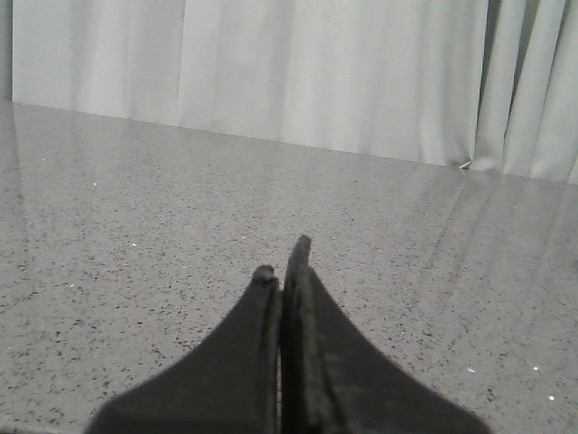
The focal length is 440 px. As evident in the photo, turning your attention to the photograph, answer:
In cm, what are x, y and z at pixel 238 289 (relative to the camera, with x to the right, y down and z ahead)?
(-3.6, 6.5, 31.3)

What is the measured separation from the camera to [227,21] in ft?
2.364

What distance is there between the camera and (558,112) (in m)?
0.761

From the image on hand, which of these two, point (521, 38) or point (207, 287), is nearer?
point (207, 287)

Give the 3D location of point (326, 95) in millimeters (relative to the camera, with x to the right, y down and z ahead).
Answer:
(63, -174, 760)

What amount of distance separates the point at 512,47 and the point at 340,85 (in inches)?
11.04

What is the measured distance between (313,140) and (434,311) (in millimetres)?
506

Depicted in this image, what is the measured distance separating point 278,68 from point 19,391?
24.77 inches

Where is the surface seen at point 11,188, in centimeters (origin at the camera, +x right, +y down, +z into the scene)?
(-26.8, -0.8, 42.9)

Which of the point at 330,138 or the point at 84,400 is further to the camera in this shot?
the point at 330,138

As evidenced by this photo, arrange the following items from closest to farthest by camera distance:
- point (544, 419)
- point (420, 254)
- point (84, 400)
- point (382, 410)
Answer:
point (382, 410) < point (84, 400) < point (544, 419) < point (420, 254)

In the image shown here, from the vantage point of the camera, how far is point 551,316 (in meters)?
0.339

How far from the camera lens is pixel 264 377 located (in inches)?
2.68

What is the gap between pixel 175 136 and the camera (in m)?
0.725

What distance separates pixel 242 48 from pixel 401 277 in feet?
1.679

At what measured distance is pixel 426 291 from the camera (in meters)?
0.349

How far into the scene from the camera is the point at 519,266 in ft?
1.374

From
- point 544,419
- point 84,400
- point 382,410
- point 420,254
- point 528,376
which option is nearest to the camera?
point 382,410

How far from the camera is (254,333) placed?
3.25 inches

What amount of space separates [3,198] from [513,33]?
74.0 centimetres

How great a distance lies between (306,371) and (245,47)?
2.360ft

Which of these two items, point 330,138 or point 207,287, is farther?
point 330,138

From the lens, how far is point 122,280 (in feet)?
0.995
